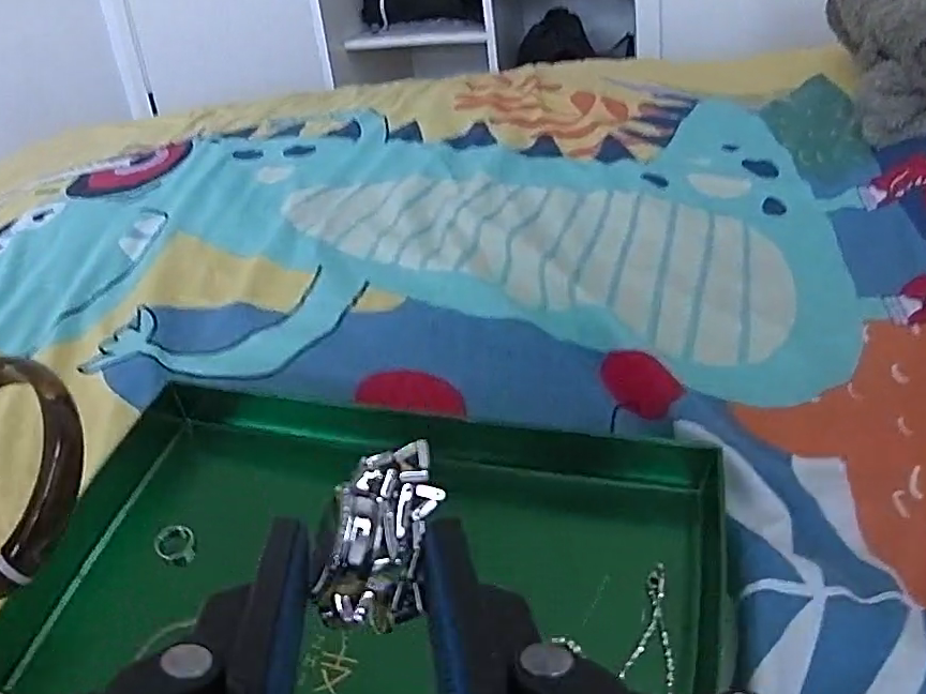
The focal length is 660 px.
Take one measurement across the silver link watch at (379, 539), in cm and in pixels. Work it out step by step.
True span ≈ 3.8 cm
Opposite edges: (362, 628), (397, 447)
Span in pixels = sqrt((397 - 362)^2 + (628 - 447)^2) = 184 px
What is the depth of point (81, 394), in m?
0.43
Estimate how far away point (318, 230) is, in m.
0.56
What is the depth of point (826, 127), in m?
0.56
